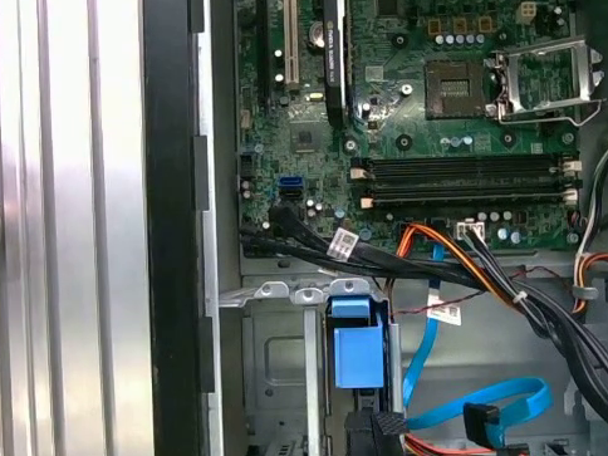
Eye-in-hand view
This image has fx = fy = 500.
| camera range to pixel (579, 199) | 34.5 centimeters |
| pixel (147, 361) depth from viewpoint | 38.5 centimeters |
| pixel (65, 344) distance from viewpoint | 39.1 centimeters |
| more distant: pixel (152, 58) or pixel (271, 148) | pixel (271, 148) |
| d(pixel (147, 361), pixel (271, 148)) | 18.6 centimeters |
| depth to pixel (297, 67) | 35.3 centimeters |
| 3D distance between pixel (297, 67) and pixel (579, 199) | 22.3 centimeters |
